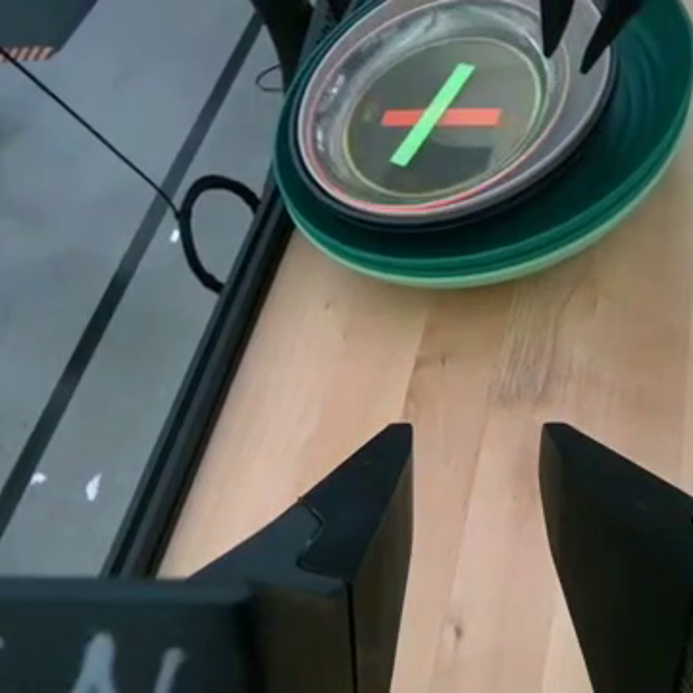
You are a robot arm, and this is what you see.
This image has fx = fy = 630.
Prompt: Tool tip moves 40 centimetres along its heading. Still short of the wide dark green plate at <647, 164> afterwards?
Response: No.

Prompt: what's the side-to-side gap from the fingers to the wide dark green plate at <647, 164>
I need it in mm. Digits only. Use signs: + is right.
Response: 104

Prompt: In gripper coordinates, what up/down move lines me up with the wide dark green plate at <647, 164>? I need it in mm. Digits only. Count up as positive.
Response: 38

